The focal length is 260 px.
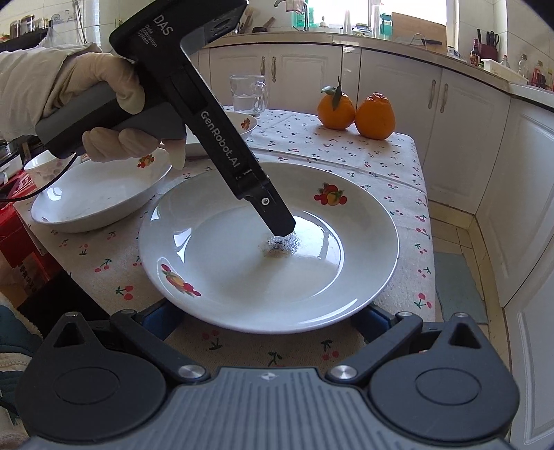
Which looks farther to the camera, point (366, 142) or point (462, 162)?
point (462, 162)

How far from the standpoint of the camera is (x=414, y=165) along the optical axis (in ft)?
1.164

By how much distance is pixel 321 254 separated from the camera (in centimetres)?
18.4

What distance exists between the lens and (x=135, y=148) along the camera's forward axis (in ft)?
0.483

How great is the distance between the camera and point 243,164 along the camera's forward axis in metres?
0.139

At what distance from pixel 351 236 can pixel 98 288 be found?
0.641ft

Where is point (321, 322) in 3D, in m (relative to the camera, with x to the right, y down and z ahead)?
(0.022, 0.035, 0.100)

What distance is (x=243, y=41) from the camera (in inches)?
40.17

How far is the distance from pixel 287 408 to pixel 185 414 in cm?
2.1

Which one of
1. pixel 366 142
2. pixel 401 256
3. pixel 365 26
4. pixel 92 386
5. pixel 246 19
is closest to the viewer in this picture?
pixel 92 386

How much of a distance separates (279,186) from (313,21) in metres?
1.680

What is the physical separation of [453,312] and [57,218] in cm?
107.8

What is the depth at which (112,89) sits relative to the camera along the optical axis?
4.70 inches

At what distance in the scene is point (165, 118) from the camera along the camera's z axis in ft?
0.459

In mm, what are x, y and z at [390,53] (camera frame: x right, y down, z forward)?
(529, -802, 814)

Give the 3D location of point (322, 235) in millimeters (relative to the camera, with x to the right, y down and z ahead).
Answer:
(42, -2, 200)

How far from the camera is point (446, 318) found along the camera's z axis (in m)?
0.715

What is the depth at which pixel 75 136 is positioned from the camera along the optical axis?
0.131 metres

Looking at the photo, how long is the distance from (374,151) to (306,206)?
243 millimetres

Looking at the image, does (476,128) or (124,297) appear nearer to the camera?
(124,297)

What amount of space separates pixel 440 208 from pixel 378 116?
1000 mm

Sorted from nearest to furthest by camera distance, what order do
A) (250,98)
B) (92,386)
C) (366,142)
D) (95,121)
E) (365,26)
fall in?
(92,386) < (95,121) < (366,142) < (250,98) < (365,26)

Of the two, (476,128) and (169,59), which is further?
(476,128)
